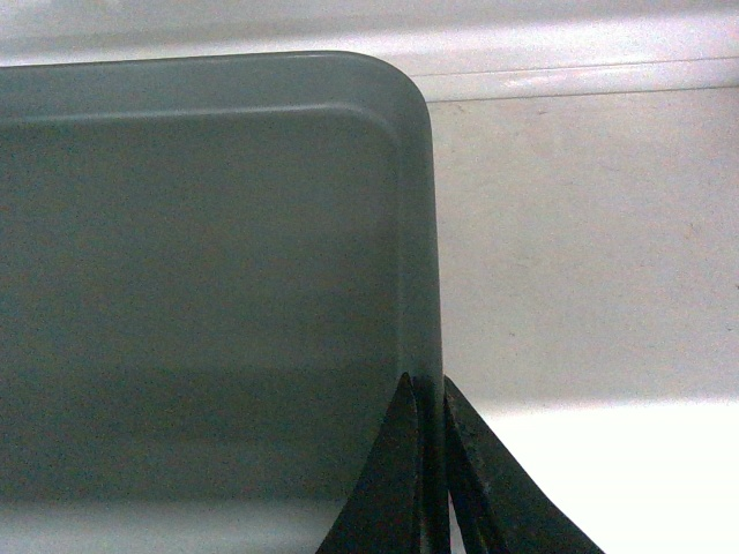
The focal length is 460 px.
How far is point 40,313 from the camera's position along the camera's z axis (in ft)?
0.400

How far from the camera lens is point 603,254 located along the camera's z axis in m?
0.238

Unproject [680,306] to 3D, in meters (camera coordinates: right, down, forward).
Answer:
(0.145, 0.011, 0.218)

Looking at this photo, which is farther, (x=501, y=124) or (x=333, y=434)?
(x=501, y=124)

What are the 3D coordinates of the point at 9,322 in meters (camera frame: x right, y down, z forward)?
(-0.098, 0.010, 0.122)

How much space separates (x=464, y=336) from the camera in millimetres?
216

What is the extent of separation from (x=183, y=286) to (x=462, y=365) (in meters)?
0.129

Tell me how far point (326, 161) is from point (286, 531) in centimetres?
10.4

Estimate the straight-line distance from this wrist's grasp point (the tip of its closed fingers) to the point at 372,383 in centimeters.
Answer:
1.2

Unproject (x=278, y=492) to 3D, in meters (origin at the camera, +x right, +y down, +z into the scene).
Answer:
(-0.021, 0.044, 0.097)

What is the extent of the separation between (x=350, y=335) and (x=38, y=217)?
0.106m

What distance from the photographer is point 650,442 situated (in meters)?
0.185

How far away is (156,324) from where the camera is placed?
0.119m

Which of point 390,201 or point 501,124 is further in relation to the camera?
point 501,124

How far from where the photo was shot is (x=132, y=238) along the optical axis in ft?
0.440

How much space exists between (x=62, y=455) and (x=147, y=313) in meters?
0.037

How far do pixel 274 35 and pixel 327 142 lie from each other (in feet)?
0.569

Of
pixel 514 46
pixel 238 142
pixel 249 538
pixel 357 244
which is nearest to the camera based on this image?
pixel 249 538

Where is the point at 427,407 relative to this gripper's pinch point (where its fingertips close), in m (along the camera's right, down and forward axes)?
(0.001, 0.001, -0.013)

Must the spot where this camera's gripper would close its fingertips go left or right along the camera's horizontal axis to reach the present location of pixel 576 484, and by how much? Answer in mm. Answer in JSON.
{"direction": "right", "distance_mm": 69}

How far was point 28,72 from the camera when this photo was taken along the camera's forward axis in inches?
5.90

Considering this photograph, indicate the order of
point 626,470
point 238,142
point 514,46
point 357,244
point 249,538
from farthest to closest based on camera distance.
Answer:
point 514,46 > point 626,470 > point 238,142 > point 357,244 > point 249,538

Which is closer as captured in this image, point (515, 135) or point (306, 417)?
point (306, 417)

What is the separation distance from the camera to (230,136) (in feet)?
0.505

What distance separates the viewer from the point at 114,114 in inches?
6.32

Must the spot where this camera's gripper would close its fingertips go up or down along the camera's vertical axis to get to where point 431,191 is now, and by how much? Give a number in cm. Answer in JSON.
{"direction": "up", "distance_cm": 4.9}

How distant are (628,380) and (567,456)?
46mm
